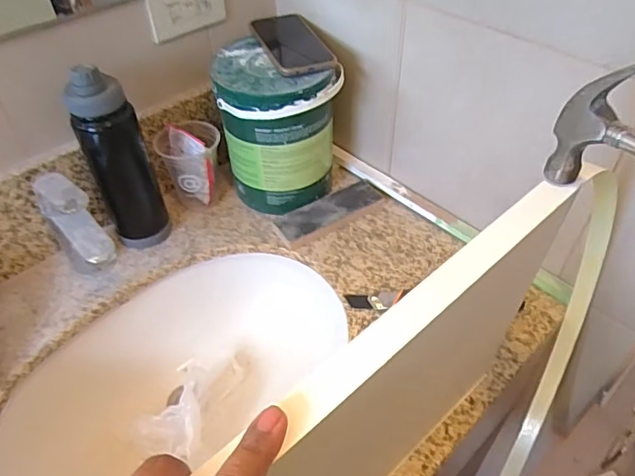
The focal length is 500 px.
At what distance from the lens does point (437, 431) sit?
1.801ft

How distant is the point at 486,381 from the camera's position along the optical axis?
587 mm

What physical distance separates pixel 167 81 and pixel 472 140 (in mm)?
451

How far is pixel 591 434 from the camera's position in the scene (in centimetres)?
132.0

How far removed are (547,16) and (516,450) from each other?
56.5 centimetres

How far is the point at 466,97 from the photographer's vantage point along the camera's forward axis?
63.9cm

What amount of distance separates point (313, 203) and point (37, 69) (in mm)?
413

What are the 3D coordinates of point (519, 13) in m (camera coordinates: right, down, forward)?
(0.217, -0.242, 0.536)

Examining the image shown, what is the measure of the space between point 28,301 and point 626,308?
2.564ft

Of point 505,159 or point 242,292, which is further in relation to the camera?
point 242,292

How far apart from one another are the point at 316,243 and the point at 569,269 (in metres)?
0.350

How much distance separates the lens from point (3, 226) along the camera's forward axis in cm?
67.0

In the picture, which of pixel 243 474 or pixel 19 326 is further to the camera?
pixel 19 326

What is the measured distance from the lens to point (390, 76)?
2.339ft

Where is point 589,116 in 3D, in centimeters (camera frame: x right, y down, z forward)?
(18.0, -8.0, 32.9)

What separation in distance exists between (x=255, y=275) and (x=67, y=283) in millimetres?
293

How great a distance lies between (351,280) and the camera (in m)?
0.709

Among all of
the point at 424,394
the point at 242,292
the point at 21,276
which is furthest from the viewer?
the point at 242,292

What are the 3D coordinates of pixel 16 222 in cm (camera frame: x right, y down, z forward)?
(-41.0, -2.1, 67.9)

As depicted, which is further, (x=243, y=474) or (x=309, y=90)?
(x=309, y=90)

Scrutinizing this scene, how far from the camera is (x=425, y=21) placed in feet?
2.051

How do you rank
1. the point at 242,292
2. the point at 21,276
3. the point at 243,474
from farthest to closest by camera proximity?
the point at 242,292
the point at 21,276
the point at 243,474

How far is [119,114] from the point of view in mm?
615
